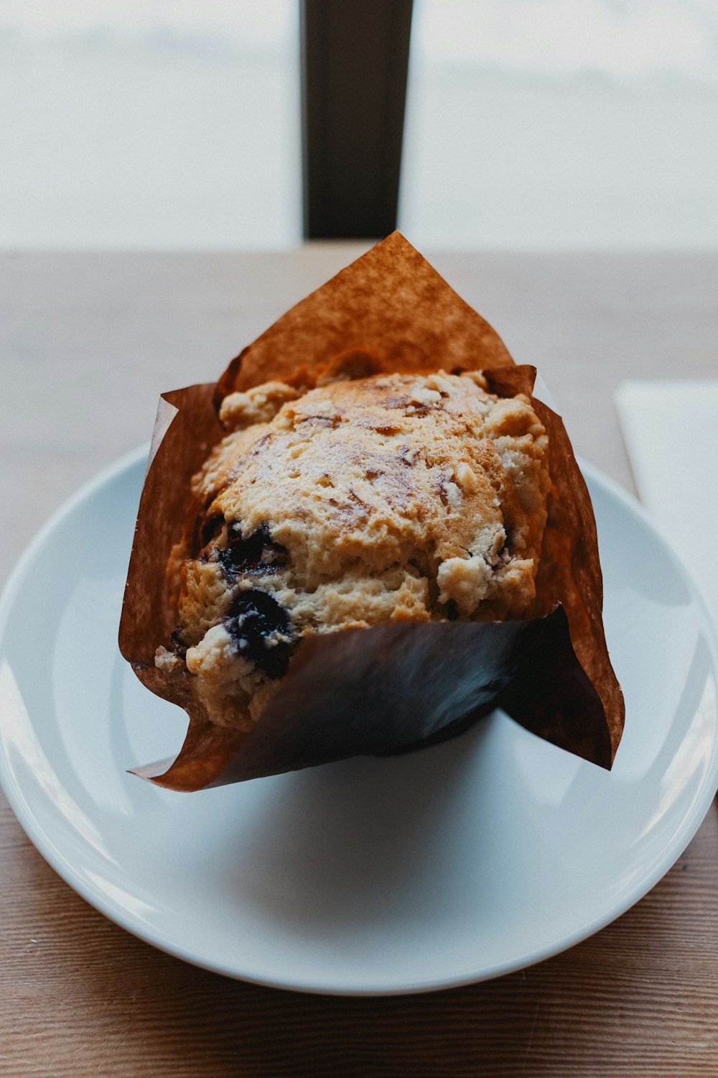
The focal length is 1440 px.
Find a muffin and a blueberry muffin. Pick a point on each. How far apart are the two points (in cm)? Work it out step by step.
Muffin: pixel (365, 543), depth: about 28.1 cm
Blueberry muffin: pixel (352, 523), depth: about 28.4 cm
Gap in the image plane: about 0.5 cm
Depth gap = 28.4 - 28.1 = 0.3 cm
Total distance = sqrt(gap in the image plane^2 + depth gap^2) = sqrt(0.5^2 + 0.3^2) = 0.6 cm
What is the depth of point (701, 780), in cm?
29.2
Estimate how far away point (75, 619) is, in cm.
32.7
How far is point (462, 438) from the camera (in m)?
0.303
